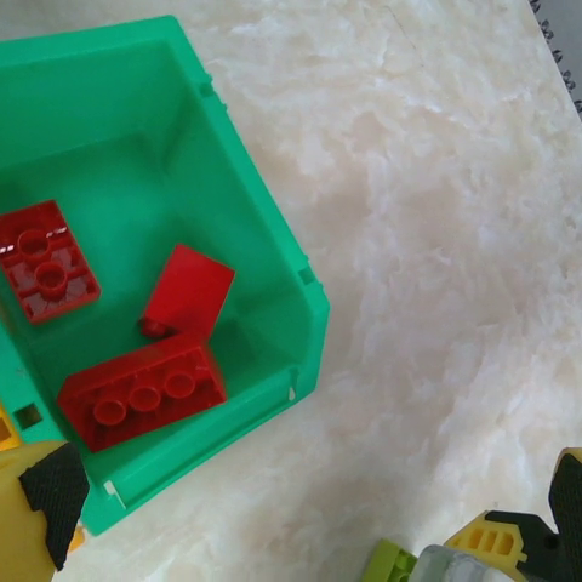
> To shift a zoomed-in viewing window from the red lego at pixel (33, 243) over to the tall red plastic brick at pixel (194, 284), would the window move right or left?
right
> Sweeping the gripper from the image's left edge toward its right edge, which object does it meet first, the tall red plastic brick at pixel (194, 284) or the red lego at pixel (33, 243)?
the red lego
